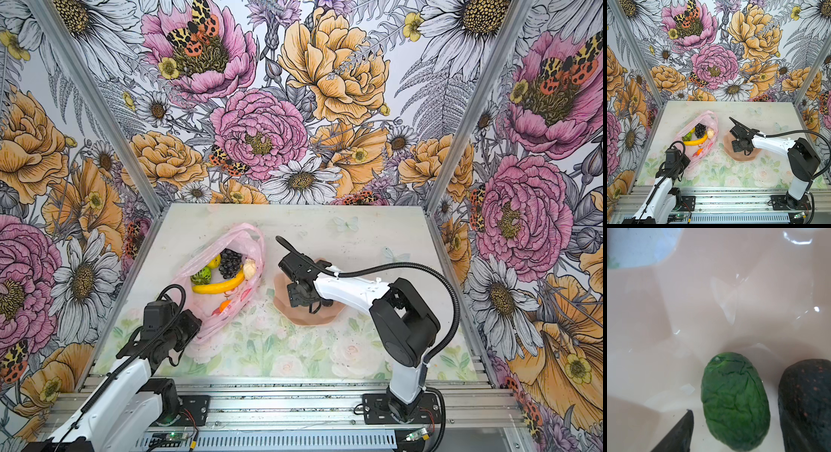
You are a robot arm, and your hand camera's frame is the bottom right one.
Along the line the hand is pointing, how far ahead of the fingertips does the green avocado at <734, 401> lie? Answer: 0.6 cm
